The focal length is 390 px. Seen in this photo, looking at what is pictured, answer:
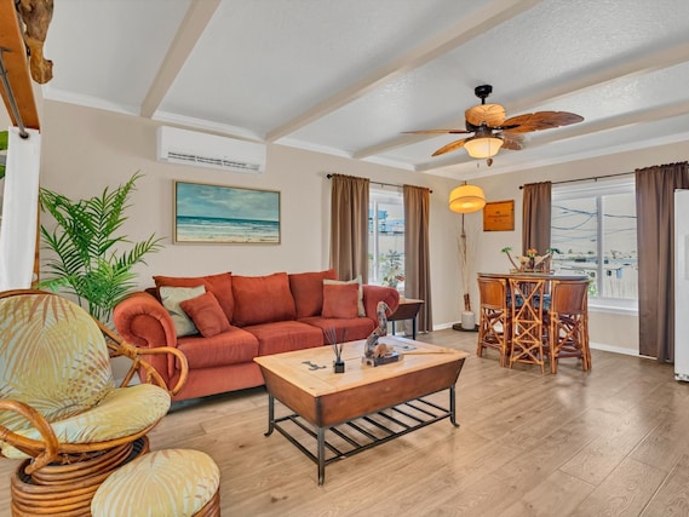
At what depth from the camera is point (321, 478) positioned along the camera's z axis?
1.95 metres

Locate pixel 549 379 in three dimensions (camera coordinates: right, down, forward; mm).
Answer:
(1875, 1111, 3596)

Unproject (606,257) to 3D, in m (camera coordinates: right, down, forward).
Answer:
(3.26, -0.01, 4.91)

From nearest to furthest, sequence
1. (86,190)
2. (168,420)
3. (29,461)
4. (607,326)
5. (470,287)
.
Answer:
(29,461)
(168,420)
(86,190)
(607,326)
(470,287)

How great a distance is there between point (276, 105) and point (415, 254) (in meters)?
2.89

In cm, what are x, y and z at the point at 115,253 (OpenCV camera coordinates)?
(-200, -4, 337)

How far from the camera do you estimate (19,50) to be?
1.31 meters

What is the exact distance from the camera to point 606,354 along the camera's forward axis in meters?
4.56

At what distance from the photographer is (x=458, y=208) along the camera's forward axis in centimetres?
414

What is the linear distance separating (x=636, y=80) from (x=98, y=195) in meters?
4.37

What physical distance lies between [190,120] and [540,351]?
4.08 meters

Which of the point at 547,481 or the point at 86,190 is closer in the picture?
the point at 547,481

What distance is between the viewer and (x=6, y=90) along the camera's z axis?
155 centimetres

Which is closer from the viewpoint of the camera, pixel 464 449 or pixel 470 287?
pixel 464 449

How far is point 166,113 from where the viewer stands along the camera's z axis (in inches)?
141

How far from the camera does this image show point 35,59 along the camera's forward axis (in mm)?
1506

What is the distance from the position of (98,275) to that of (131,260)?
0.32 metres

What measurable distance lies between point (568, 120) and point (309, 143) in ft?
8.95

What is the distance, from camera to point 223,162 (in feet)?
12.5

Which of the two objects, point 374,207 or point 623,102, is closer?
point 623,102

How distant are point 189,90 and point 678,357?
481 centimetres

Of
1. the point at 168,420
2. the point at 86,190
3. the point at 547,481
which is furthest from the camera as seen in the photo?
the point at 86,190

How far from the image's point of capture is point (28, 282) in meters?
1.99
